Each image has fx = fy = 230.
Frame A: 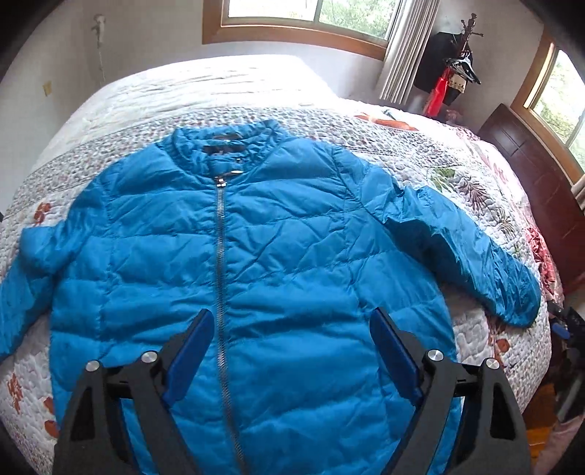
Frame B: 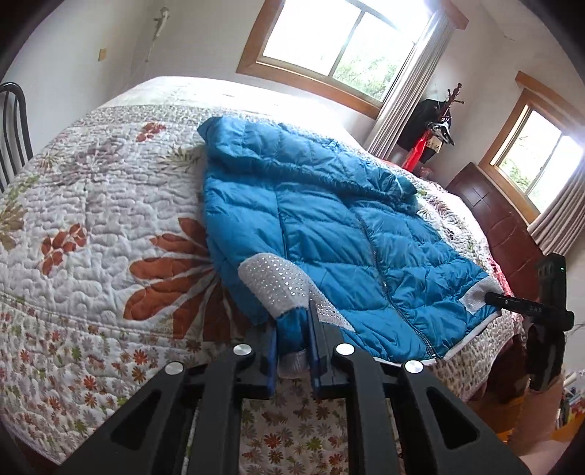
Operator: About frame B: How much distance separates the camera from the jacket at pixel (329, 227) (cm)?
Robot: around 28.1 cm
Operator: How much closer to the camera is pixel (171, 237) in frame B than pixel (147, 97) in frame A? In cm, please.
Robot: 21.9 cm
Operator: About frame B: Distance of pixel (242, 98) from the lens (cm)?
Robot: around 71.3 cm
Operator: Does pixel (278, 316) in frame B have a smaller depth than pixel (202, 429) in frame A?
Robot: yes
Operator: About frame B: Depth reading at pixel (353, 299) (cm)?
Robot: around 22.5 cm
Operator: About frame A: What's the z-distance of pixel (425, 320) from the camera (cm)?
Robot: around 19.0 cm
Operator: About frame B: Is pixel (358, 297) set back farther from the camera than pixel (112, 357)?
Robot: yes
